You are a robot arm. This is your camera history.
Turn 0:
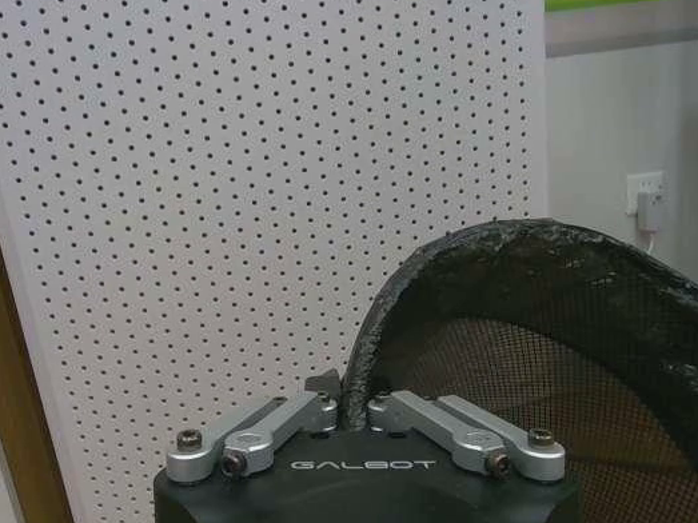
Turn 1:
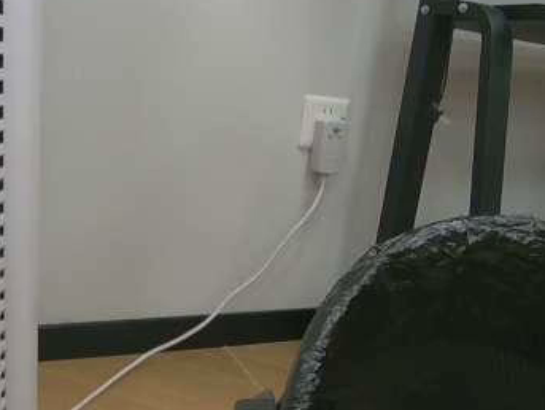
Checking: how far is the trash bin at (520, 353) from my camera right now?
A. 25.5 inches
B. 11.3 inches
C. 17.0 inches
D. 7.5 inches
B
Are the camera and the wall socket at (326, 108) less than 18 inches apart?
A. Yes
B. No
B
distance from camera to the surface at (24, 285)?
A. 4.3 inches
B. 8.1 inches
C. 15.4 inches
C
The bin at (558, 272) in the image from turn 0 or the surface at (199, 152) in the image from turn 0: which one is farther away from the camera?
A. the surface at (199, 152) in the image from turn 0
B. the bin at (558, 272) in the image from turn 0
A
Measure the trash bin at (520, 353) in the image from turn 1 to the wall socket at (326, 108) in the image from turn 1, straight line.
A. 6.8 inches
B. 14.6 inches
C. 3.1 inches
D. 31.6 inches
D
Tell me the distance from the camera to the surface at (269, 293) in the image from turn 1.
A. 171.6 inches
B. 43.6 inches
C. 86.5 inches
B
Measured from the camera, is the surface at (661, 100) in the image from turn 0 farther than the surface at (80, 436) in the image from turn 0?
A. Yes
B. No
A
